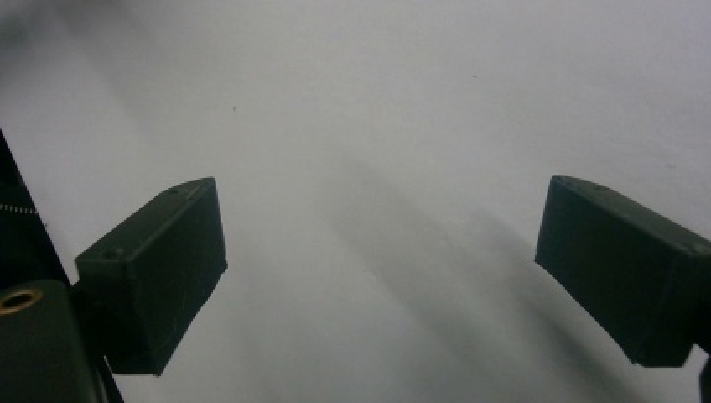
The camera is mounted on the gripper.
Quick one: depth of the spot at pixel column 27, row 229 (inches)? Just the number. -> 8
Depth estimate for the spot at pixel column 646, row 210, please. I need it in inches. Just the number. -> 3
From where this photo was taken, how far away is the spot at pixel column 515, row 252 (inches)? Just the number. -> 5
Farther one, the spot at pixel column 659, row 69 or the spot at pixel column 93, row 126? -> spot at pixel column 93, row 126
Depth estimate for the spot at pixel column 227, row 78, please. I need it in inches. Just the number. -> 7
